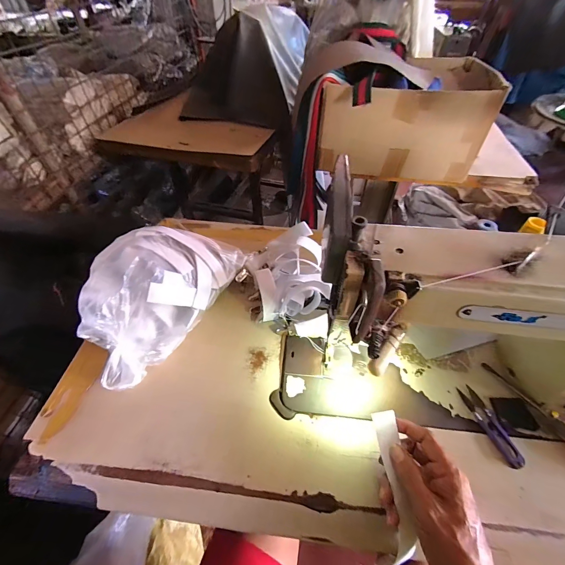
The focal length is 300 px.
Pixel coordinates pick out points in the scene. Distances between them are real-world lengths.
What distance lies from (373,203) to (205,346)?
3.043ft

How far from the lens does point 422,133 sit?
68.2 centimetres

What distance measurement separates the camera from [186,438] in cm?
37.5

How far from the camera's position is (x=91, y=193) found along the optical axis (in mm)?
1518

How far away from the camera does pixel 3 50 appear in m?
0.77

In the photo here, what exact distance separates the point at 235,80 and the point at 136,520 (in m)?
1.31

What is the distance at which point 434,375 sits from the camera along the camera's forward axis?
43.2 cm

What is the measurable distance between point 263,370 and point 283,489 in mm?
147

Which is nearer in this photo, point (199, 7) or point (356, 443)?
point (356, 443)

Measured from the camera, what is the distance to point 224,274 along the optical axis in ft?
1.57

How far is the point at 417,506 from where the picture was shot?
0.942 ft

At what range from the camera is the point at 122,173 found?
1.65 meters

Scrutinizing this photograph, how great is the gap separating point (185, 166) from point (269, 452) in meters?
1.56

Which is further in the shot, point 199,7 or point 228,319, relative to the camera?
point 199,7

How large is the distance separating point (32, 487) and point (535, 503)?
582 millimetres

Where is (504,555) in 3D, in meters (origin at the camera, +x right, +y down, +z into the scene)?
(0.237, 0.291, 0.320)

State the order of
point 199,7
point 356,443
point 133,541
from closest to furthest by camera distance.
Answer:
point 356,443
point 133,541
point 199,7

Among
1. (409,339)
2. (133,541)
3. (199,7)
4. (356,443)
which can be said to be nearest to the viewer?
(356,443)

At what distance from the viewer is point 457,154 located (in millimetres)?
707

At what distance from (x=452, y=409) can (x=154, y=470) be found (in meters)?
0.39

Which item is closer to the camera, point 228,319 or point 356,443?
point 356,443

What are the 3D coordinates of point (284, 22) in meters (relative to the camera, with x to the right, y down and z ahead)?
(0.010, -1.171, 1.350)

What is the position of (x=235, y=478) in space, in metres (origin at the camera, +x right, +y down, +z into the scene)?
(-0.054, 0.227, 0.347)
